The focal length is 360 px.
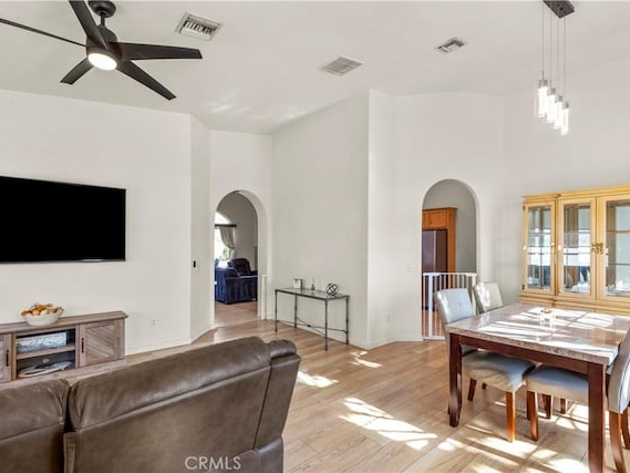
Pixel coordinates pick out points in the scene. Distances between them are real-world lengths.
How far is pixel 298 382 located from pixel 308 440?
1.04 m

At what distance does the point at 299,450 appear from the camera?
8.17 ft

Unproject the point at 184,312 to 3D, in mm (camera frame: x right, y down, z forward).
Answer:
(-1839, 1078, 5097)

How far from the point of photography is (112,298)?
4609mm

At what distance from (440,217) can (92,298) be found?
6148 mm

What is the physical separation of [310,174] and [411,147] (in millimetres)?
1595

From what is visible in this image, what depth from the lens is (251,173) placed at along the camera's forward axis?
637cm

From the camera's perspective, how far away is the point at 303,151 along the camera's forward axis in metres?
5.81

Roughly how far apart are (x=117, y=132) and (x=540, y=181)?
5.61 meters

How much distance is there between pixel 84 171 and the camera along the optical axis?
450cm

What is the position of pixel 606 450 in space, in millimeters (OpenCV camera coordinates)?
(1992, 1462, 2397)

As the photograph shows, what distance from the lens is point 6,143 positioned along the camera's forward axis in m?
4.11

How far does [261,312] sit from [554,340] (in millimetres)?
5081

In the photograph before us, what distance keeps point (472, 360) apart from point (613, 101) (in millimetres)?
3634

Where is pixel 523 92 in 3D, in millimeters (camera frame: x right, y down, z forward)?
(2891, -1997, 4898)

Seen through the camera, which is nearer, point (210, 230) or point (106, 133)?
point (106, 133)

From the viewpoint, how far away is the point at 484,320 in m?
2.96

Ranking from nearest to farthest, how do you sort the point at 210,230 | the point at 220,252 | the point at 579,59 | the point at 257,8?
the point at 257,8 → the point at 579,59 → the point at 210,230 → the point at 220,252

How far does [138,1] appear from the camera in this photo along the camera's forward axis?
2.74 metres

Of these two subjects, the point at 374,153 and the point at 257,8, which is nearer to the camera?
the point at 257,8

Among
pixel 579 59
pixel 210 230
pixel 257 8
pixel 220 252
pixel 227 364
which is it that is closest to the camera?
pixel 227 364

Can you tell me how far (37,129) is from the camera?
168 inches

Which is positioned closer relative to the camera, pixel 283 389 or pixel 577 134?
pixel 283 389
